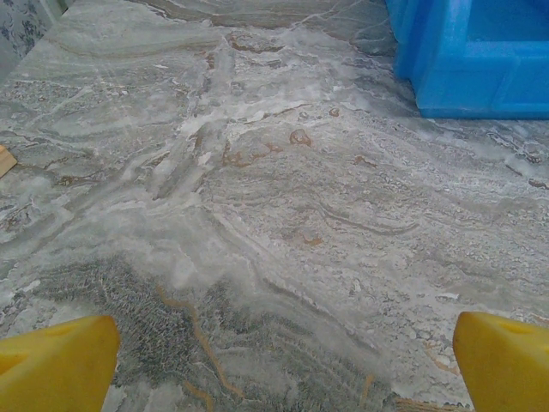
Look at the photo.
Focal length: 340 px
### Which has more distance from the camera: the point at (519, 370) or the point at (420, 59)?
point at (420, 59)

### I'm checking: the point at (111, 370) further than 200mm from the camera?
no

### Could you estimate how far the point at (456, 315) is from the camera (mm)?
147

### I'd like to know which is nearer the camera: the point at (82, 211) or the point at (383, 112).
point at (82, 211)

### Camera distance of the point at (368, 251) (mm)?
167

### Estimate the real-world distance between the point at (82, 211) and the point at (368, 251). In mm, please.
156

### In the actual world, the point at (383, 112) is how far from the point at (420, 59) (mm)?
39

